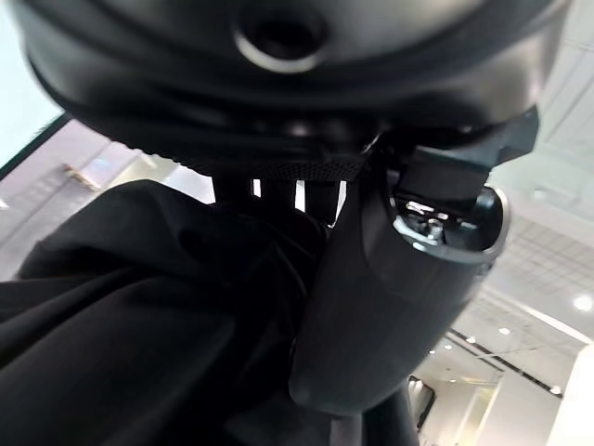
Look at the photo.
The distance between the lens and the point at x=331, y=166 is 7.7 centimeters.
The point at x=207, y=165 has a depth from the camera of 8.0 centimeters.
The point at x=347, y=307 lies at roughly 7.5 centimeters from the camera.
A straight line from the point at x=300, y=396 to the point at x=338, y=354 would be 2.1 centimeters long.
